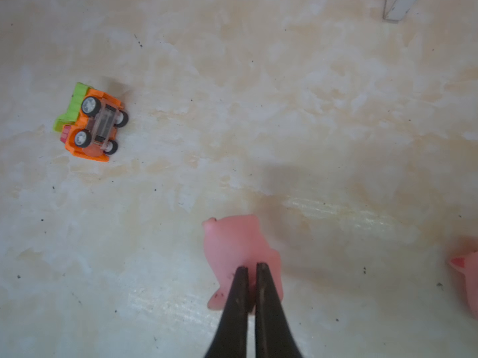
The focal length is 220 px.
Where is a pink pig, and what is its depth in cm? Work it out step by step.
Pixel: (239, 246)
Endpoints: (209, 264), (280, 259)
Apparent size = √((280 − 209)² + (264 − 259)²) = 71 px
Real size ≈ 3.5 cm
Distance from the camera = focal length × real size / apparent size = 220 × 3.5 / 71 = 10.8 cm
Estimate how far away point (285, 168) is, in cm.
16.2
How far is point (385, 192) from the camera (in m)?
0.153
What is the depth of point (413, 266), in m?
0.143
